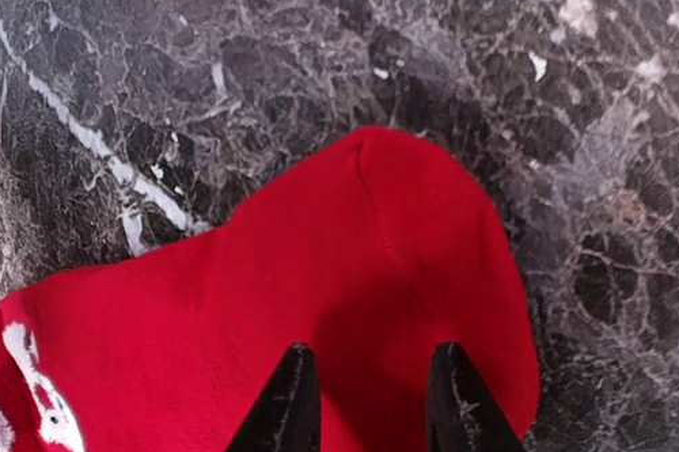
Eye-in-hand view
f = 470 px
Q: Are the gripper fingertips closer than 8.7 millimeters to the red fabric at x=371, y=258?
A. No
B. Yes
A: A. No
